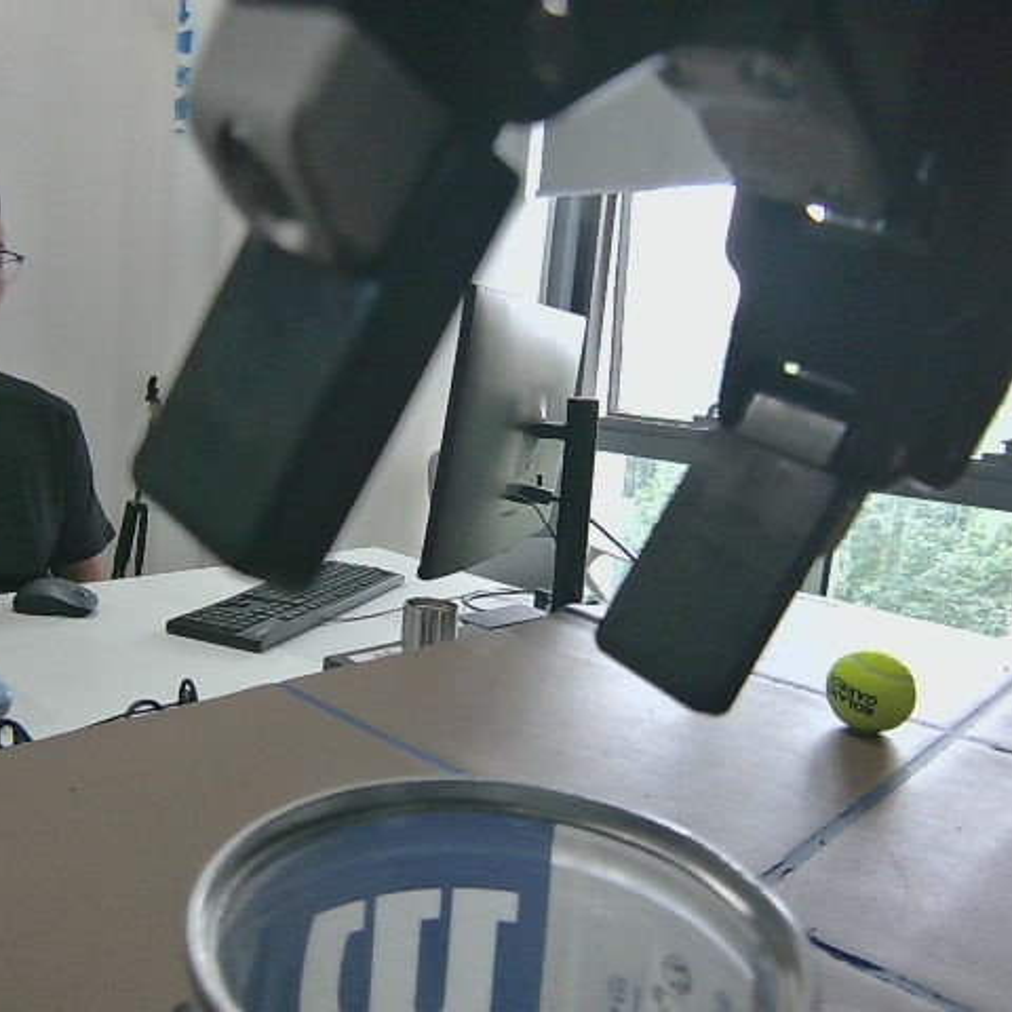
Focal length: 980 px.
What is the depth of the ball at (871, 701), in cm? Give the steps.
True size: about 6.4 cm
Edge pixels: (871, 652), (871, 732)
Size in the image = 732 - 652 = 80 px
Depth = focal length * true size / size in the image = 980 * 6.4 / 80 = 78.4 cm
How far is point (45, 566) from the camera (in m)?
1.42
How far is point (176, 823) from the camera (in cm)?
56.4
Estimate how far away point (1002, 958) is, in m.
0.49
